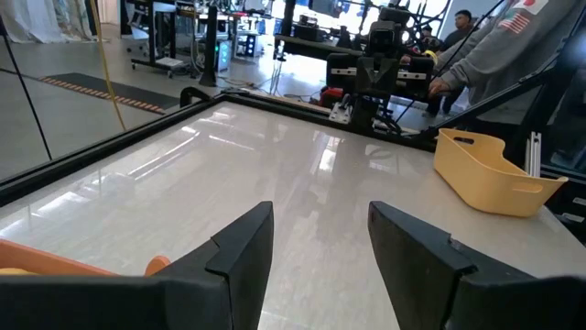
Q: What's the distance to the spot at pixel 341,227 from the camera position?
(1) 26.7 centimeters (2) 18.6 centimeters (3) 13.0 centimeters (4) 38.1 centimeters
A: 4
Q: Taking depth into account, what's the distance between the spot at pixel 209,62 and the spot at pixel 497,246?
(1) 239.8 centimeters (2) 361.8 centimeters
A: 2
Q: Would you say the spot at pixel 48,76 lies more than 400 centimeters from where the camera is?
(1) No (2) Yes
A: 1
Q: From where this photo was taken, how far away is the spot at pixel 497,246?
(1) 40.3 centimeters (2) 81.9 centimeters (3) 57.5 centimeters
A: 1
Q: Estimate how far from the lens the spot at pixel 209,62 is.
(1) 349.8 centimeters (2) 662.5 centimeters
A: 1
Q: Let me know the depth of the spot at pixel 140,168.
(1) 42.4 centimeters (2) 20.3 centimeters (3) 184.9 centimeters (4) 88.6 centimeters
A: 1
